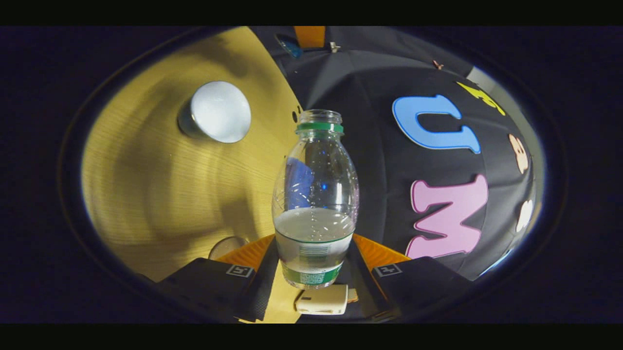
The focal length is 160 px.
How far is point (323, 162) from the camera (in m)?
0.097
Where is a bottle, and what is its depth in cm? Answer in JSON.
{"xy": [317, 186], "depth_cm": 9.6}
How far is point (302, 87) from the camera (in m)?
0.577
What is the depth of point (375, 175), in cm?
58.2
